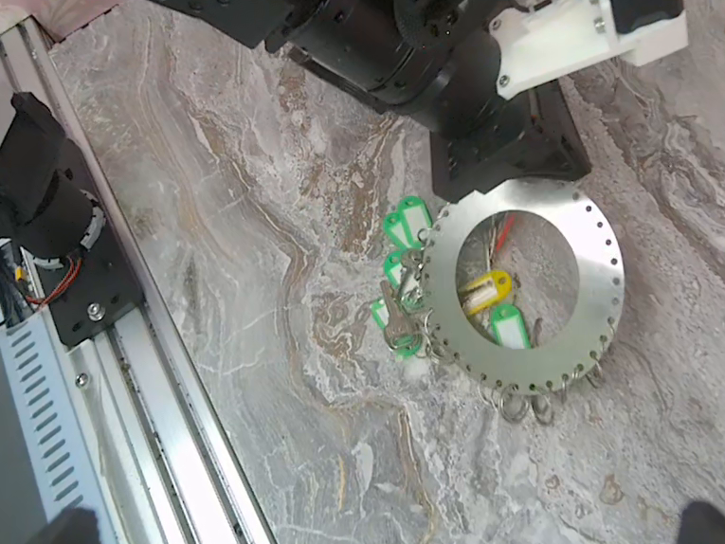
Looking through the camera, the spot at pixel column 378, row 349 is about 472 mm away.
The estimated distance from the spot at pixel column 313, row 1 to the spot at pixel column 378, row 349 is 264 mm.
The distance between the lens and the yellow tag at column 490, row 286 is 464 mm.
Measured from the camera, the spot at pixel column 247, row 306 sits behind the spot at pixel column 669, row 369 by 89 mm.
The difference in camera distance, the spot at pixel column 214, row 466 minus the spot at pixel column 313, row 1, is 204 mm.
From the spot at pixel column 669, row 369 to the yellow tag at column 490, row 286 it is 125 mm.
From the viewpoint of this photo, the spot at pixel column 335, row 426 is 458 mm away.
The picture puts the spot at pixel column 516, row 485 at a depth of 417 mm.
